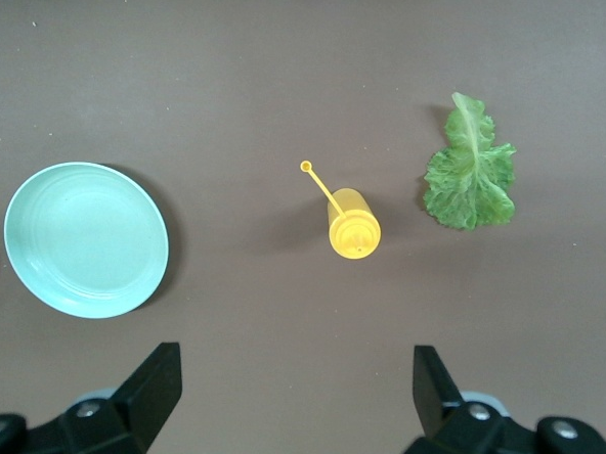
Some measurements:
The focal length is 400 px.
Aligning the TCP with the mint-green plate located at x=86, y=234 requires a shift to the left.
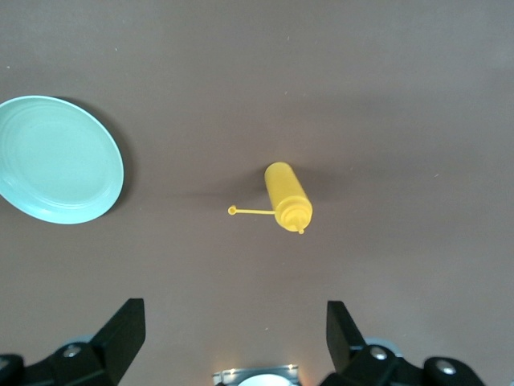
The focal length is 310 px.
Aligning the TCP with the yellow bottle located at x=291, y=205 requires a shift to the right.
